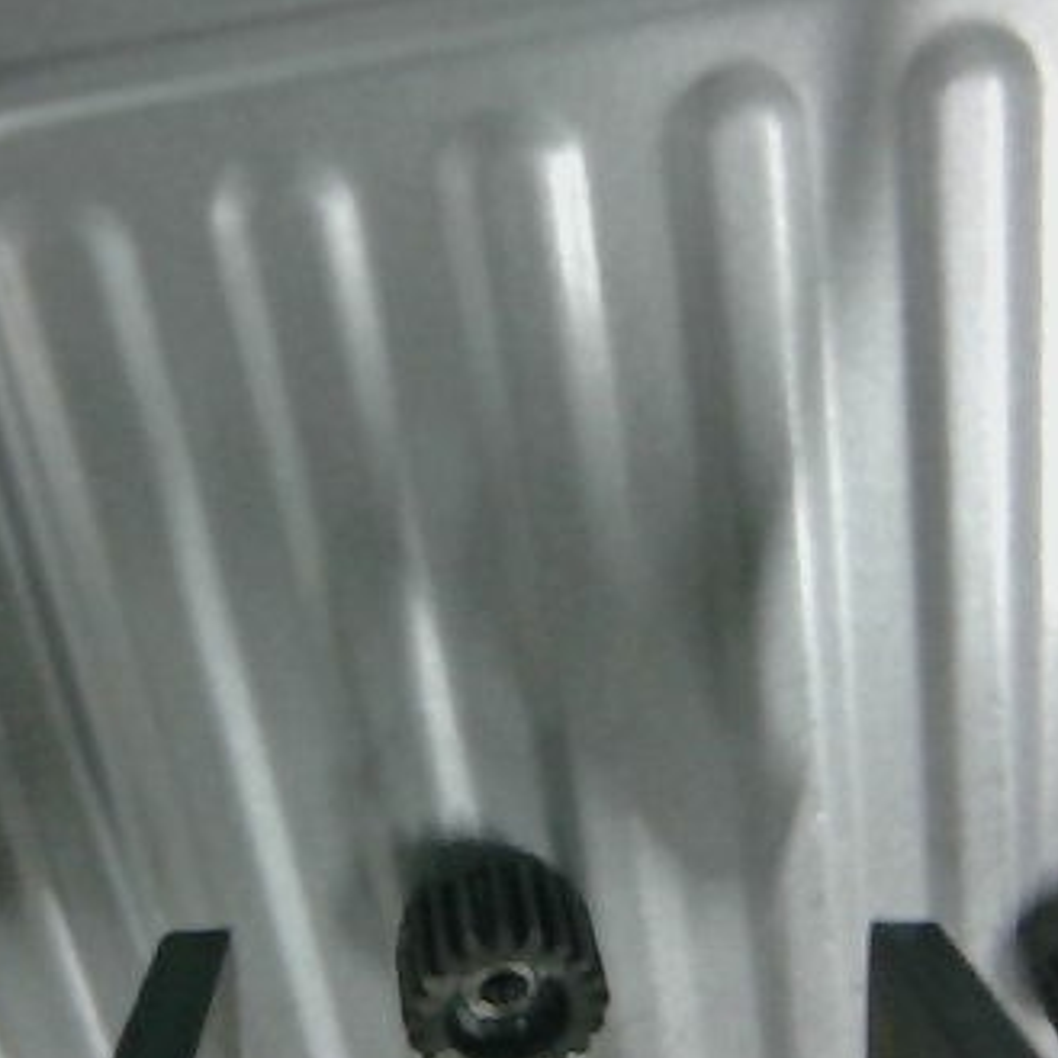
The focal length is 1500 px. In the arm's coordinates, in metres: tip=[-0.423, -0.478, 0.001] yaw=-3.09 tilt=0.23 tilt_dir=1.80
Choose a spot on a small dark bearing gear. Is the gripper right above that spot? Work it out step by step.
Small dark bearing gear: pixel (500, 969)
Spot straight below the gripper: (547, 995)
Offset right in the picture ≈ -0.006 m
Offset up in the picture ≈ 0.007 m
Picture right, in the arm's axes = (cos(yaw), sin(yaw)) = (cos(-3.09), sin(-3.09)) = (-0.999, -0.052)
Picture up, in the arm's axes = (-sin(yaw), cos(yaw)) = (0.052, -0.999)
Move = offset right × picture right + offset up × picture up = -0.006 × (-0.999, -0.052) + 0.007 × (0.052, -0.999) = (0.006, -0.007) m
Goal = tip + move = (-0.423, -0.478) + (0.006, -0.007) = (-0.417, -0.485) m
Distance to move = √(0.006² + (-0.007)²) = 0.009 m
Lined up (within 0.02 m)? 0.009 < 0.02, so yes
